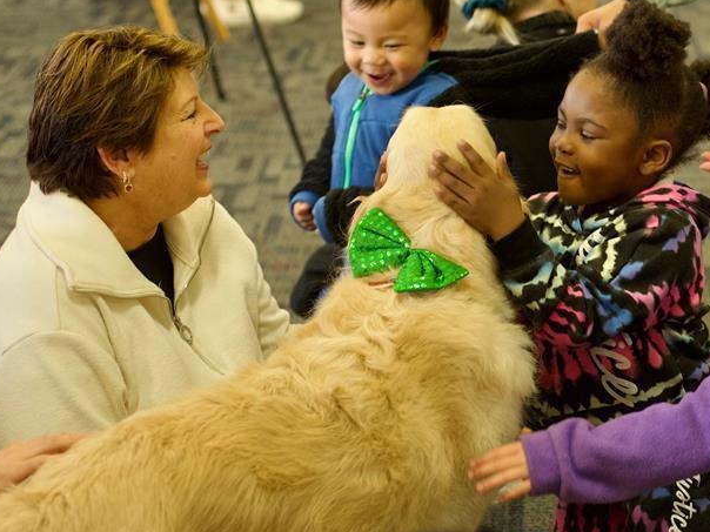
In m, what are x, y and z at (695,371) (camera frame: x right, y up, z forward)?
(0.58, -0.18, 1.69)

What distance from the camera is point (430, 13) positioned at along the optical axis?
2155 millimetres

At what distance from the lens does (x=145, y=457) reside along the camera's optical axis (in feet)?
4.23

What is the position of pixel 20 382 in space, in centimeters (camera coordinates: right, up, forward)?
(-51, -18, 156)

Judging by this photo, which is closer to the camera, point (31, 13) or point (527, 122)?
point (527, 122)

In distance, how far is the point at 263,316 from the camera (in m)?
2.03

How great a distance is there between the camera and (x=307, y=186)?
7.87 ft

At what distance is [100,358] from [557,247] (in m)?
0.77

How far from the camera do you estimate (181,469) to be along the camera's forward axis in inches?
50.8

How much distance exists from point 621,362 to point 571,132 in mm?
389

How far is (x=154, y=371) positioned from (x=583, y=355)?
0.72 m

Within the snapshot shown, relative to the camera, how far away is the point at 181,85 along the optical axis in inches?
69.7

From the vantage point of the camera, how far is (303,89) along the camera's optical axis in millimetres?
4486

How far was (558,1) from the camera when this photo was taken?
2357mm

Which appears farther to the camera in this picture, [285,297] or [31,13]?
[31,13]

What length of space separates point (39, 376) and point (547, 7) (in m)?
1.45

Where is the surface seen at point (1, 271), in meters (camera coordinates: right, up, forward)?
(-0.56, -0.01, 1.64)

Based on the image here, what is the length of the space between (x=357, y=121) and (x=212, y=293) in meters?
0.56

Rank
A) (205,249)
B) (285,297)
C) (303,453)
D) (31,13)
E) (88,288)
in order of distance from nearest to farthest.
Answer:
(303,453) → (88,288) → (205,249) → (285,297) → (31,13)

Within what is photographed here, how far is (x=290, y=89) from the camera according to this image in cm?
450

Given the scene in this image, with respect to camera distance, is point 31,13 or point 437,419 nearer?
point 437,419

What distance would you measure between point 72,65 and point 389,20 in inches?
27.8

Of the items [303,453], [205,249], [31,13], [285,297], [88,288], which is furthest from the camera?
[31,13]
